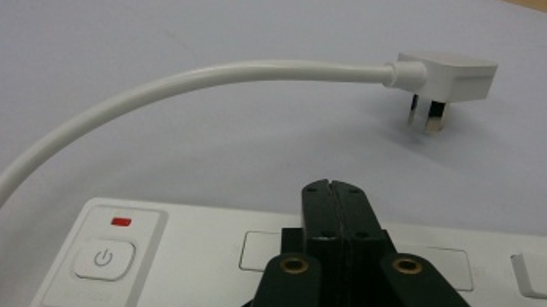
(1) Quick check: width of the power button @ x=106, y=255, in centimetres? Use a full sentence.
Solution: From the image, the width of the power button @ x=106, y=255 is estimated at 1.7 centimetres.
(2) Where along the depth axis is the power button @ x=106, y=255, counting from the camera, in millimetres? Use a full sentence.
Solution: The power button @ x=106, y=255 is at a depth of 109 millimetres.
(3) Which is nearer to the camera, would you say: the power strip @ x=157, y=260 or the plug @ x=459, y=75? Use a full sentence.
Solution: When the power strip @ x=157, y=260 and the plug @ x=459, y=75 are compared by distance to the camera, the closer is the power strip.
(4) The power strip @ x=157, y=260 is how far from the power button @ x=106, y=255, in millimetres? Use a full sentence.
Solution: The distance of the power button @ x=106, y=255 from the power strip @ x=157, y=260 is about 16 millimetres.
